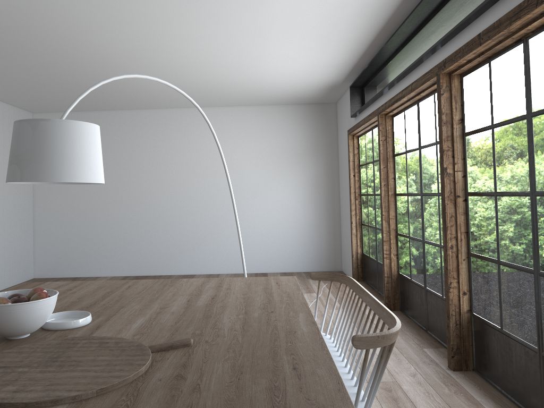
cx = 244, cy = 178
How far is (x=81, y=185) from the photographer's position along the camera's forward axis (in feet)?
26.4

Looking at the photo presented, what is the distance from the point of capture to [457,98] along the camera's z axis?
3447 mm

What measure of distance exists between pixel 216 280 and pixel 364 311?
1122 mm

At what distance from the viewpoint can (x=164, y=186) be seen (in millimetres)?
8023

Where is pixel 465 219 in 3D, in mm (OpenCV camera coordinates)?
(1602, 297, 3414)

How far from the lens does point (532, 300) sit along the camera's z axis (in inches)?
103

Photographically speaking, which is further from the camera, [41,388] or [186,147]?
[186,147]

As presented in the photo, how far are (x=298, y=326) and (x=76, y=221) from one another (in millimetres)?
6824

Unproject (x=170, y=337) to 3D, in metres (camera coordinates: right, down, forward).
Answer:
(-0.29, 0.63, 1.86)

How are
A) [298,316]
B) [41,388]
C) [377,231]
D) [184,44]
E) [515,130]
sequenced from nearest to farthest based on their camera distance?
[41,388] → [298,316] → [515,130] → [184,44] → [377,231]

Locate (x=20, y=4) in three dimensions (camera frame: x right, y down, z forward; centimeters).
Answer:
(-175, -136, 366)

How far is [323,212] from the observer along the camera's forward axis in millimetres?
7923

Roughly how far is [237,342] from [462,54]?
242 cm

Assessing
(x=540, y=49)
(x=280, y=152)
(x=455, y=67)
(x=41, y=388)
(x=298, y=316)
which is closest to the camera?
(x=41, y=388)

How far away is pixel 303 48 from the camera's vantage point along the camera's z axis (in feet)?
16.3

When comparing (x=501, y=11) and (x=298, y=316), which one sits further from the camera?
(x=501, y=11)

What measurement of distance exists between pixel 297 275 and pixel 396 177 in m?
3.01

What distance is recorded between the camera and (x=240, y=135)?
8.01 m

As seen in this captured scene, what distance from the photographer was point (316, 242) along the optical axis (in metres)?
7.91

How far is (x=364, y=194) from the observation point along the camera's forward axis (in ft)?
21.9

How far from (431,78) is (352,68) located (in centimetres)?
224

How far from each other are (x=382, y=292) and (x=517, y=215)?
3.33 metres

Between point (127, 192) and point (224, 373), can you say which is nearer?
point (224, 373)
